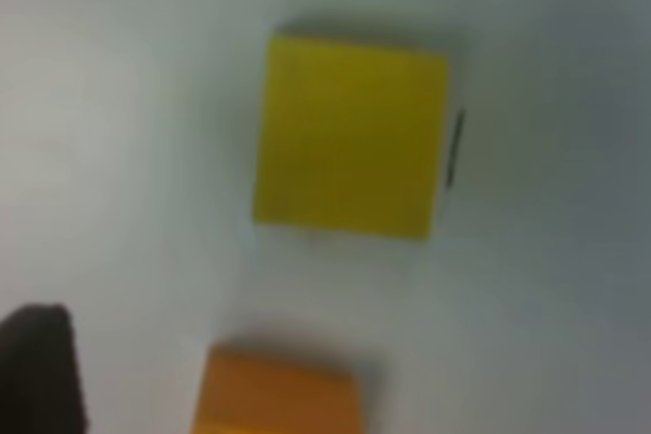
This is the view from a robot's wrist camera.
measured depth of the yellow cube at (352, 137): 192 mm
the yellow cube at (352, 137) grip opening: 39 mm
